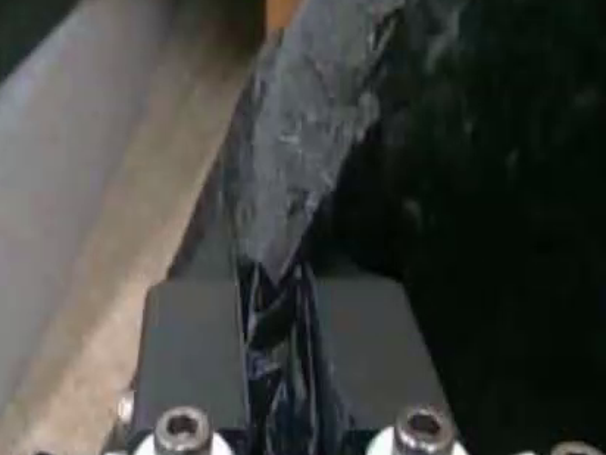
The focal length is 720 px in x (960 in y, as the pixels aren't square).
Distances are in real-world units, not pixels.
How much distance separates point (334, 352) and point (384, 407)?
0.036 ft

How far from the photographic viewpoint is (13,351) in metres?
0.558

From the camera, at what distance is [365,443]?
9.4cm

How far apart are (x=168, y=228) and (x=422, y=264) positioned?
21.38 inches

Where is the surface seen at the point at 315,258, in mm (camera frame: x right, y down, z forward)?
(2, 4, 123)

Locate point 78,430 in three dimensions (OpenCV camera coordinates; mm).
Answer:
(-179, 121, 553)

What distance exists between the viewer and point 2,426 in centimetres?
54.5

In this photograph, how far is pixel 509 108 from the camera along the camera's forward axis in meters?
0.192

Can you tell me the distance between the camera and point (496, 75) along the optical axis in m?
0.184

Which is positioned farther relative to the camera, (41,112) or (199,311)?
(41,112)

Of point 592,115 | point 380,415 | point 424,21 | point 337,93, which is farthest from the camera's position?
point 592,115

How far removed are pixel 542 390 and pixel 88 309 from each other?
1.596 ft

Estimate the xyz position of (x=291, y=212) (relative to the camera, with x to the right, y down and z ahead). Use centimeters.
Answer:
(-0.2, -0.2, 12.1)

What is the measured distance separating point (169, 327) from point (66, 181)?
55.8 centimetres

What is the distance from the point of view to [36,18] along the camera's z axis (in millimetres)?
536

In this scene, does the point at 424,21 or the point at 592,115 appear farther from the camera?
the point at 592,115

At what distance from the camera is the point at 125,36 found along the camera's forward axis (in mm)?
772

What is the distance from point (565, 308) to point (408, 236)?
0.068 m

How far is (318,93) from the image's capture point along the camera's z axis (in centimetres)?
13.2

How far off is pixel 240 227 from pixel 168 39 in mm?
868

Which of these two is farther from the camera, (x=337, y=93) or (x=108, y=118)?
(x=108, y=118)

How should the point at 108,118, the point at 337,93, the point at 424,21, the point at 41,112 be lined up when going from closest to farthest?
1. the point at 337,93
2. the point at 424,21
3. the point at 41,112
4. the point at 108,118

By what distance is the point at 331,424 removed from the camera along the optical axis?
0.325 ft
